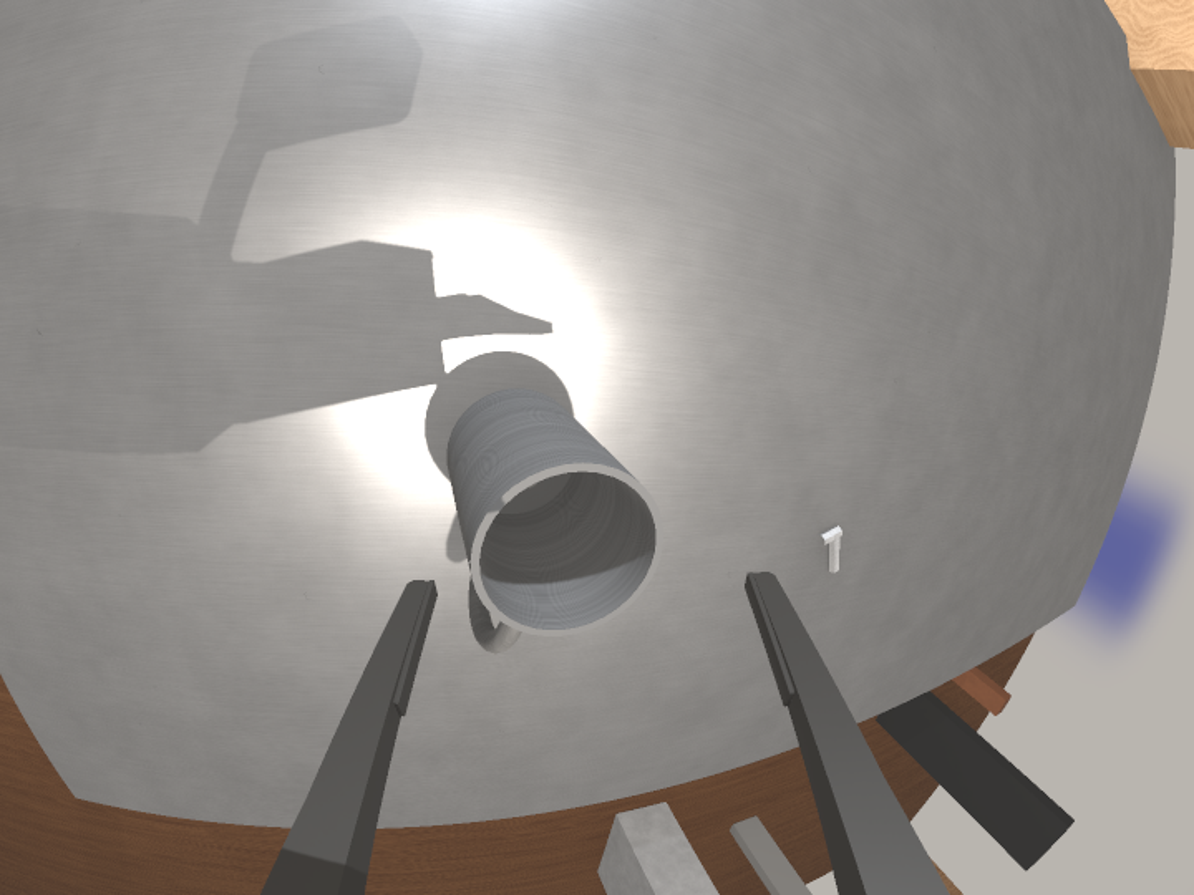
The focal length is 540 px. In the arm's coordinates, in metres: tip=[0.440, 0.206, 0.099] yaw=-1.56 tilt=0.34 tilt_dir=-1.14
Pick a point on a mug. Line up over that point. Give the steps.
Mug: at (553, 527)
Spot straight below the gripper: (489, 406)
Gap right in the picture ≈ 0.023 m
Gap up in the picture ≈ -0.058 m
Picture right, in the arm's axes = (cos(yaw), sin(yaw)) = (cos(-1.56), sin(-1.56)) = (0.011, -1.000)
Picture up, in the arm's axes = (-sin(yaw), cos(yaw)) = (1.000, 0.011)
Move = gap right · picture right + gap up · picture up = 0.023 · (0.011, -1.000) + (-0.058) · (1.000, 0.011) = (-0.058, -0.024) m
New position = tip + move = (0.440, 0.206) + (-0.058, -0.024) = (0.382, 0.182) m
Distance to move = √((-0.058)² + (-0.024)²) = 0.063 m
Lined up before the move (within 0.02 m)? 0.063 ≥ 0.02, so no
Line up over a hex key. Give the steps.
Hex key: at (833, 546)
Spot straight below the gripper: (489, 406)
Gap right in the picture ≈ 0.242 m
Gap up in the picture ≈ -0.133 m
Picture right, in the arm's axes = (cos(yaw), sin(yaw)) = (cos(-1.56), sin(-1.56)) = (0.011, -1.000)
Picture up, in the arm's axes = (-sin(yaw), cos(yaw)) = (1.000, 0.011)
Move = gap right · picture right + gap up · picture up = 0.242 · (0.011, -1.000) + (-0.133) · (1.000, 0.011) = (-0.130, -0.243) m
New position = tip + move = (0.440, 0.206) + (-0.130, -0.243) = (0.310, -0.037) m
Distance to move = √((-0.130)² + (-0.243)²) = 0.276 m
Lined up before the move (within 0.02 m)? 0.276 ≥ 0.02, so no
